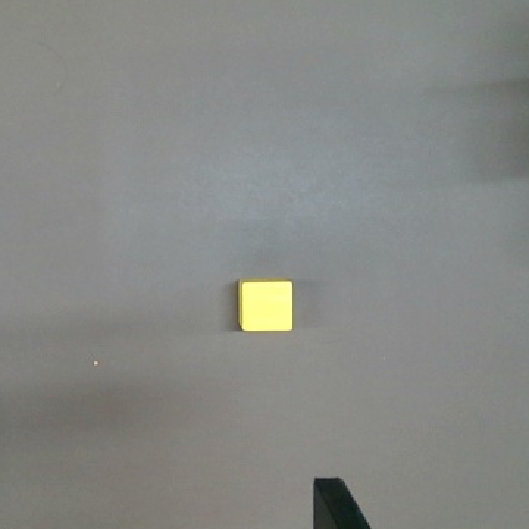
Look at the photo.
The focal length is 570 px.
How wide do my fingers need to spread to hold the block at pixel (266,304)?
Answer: It's about 5.5 cm across.
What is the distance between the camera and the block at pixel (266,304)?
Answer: Approximately 56.1 cm.
